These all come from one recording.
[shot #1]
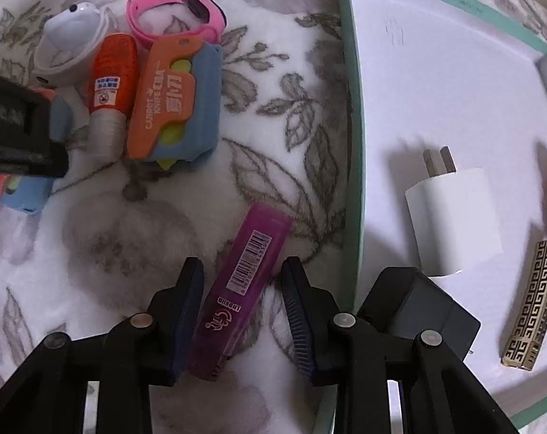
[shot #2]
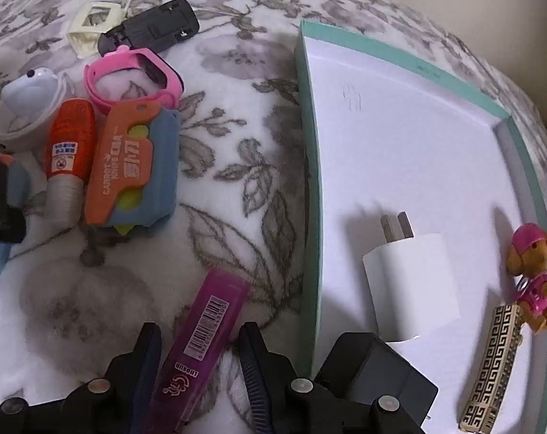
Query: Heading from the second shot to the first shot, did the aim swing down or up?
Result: down
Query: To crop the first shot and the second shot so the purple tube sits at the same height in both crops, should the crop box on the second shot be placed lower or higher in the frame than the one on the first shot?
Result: lower
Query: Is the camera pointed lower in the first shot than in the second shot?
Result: yes
